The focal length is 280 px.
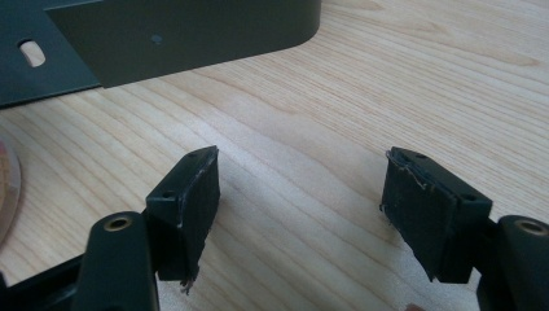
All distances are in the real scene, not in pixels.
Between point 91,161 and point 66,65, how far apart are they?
6.2 centimetres

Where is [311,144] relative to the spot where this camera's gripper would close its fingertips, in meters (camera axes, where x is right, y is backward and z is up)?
(0.007, -0.006, 0.013)

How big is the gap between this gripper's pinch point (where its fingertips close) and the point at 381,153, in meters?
0.037

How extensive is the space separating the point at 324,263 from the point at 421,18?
147 mm

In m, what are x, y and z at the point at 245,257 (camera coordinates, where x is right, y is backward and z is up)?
(-0.010, -0.096, -0.034)

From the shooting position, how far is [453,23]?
15.6 centimetres

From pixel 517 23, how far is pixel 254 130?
160 millimetres

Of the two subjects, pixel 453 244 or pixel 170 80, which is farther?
pixel 170 80

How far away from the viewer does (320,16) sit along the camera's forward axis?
0.494 ft

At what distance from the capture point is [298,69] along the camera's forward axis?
140 mm

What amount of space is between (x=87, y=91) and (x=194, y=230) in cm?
10.7

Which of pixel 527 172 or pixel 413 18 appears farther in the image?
pixel 413 18

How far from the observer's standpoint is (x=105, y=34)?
0.391 feet

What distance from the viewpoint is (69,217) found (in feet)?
0.339

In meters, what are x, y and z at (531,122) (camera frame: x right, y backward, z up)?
(0.114, -0.123, 0.015)

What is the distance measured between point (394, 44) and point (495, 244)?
12.1 centimetres

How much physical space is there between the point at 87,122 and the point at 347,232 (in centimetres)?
12.0

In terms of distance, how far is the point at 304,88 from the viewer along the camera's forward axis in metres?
0.133

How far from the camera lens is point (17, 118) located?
126 millimetres

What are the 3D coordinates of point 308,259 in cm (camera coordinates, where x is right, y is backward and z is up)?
(1.2, -9.6, -3.5)

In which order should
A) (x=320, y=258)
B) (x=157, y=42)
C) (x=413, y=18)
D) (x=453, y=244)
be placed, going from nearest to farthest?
(x=453, y=244), (x=320, y=258), (x=157, y=42), (x=413, y=18)

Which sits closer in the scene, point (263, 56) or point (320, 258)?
point (320, 258)

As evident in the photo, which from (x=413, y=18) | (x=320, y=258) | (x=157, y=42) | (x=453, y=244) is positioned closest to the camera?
(x=453, y=244)

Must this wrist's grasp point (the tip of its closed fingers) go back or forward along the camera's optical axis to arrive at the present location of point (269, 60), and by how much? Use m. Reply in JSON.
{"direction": "forward", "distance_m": 0.031}

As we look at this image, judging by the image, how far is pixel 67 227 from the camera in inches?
4.00

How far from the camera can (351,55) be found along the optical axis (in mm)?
144

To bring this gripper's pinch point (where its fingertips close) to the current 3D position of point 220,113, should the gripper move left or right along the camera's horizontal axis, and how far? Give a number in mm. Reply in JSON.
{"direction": "left", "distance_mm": 33}
